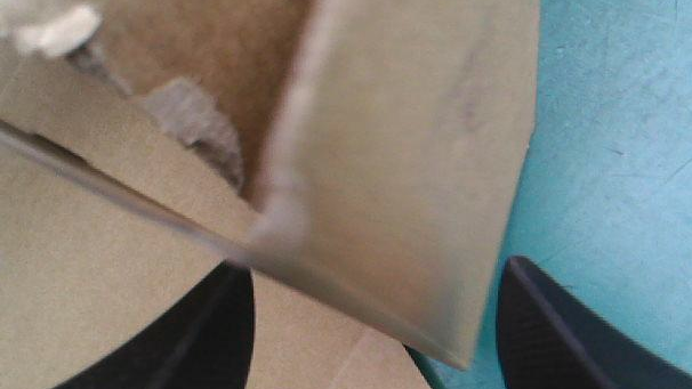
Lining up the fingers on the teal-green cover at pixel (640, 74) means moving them 10.9 centimeters right and 2.1 centimeters up.
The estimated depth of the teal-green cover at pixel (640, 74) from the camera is 22.9 centimeters.
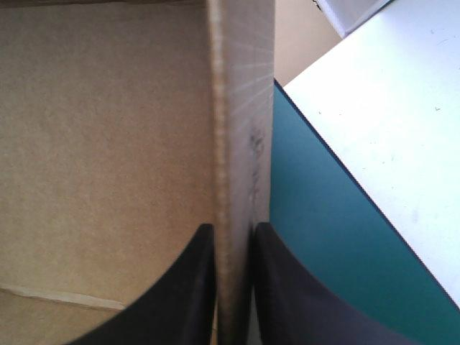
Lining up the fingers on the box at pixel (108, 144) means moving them 6.3 centimeters left and 1.5 centimeters up.
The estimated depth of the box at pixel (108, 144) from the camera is 18.0 centimeters.
